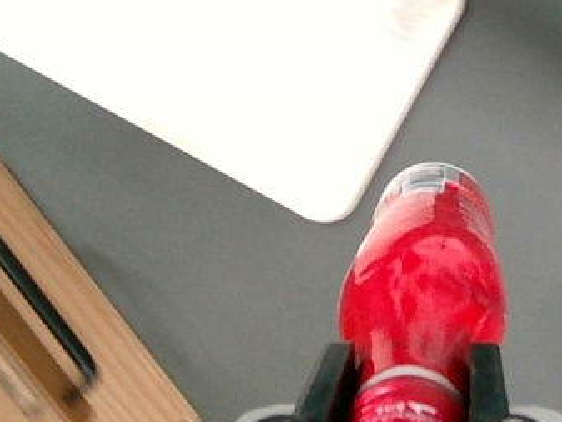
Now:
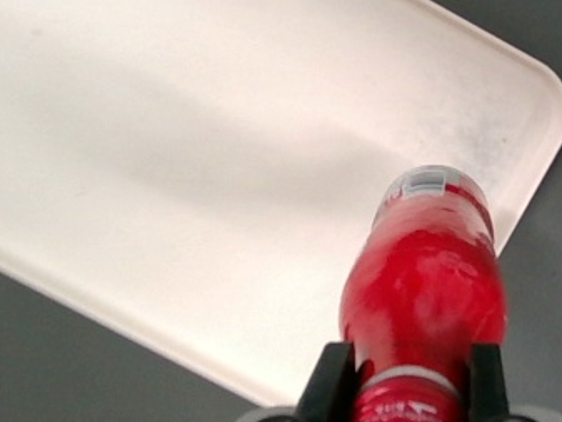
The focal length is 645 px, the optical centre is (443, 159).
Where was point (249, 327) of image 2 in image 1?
[250, 143]
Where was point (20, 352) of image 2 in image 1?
[95, 159]
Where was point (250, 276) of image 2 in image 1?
[252, 107]
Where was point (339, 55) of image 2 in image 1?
out of view
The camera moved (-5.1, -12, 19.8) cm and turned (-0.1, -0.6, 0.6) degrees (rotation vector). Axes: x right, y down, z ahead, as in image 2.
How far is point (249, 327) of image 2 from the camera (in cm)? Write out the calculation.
Match in image 1: (250, 143)
Lens distortion: small
Without the rotation = (250, 143) rotated by (0.1, 0.6, -0.6) degrees = (257, 144)
Shift in y = 144 − 327 = -183 px
Pixels from centre = 144 − 159 = -15 px
Depth = (focal length × move down − pixels from centre × move ahead) ÷ shift = (645 × (-12) − (-15) × 19.8) ÷ (-183) = (-7740 − (-297)) ÷ (-183) = -7443 ÷ (-183) = 40.7 cm
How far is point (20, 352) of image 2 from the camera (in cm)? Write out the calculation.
Match in image 1: (95, 159)
Lens distortion: small
Without the rotation = (95, 159) rotated by (0.1, 0.6, -0.6) degrees = (104, 161)
Shift in y = 161 − 352 = -191 px
Pixels from centre = 161 − 159 = 2 px
Depth = (focal length × move down − pixels from centre × move ahead) ÷ shift = (645 × (-12) − 2 × 19.8) ÷ (-191) = (-7740 − 39.6) ÷ (-191) = -7779.6 ÷ (-191) = 40.7 cm
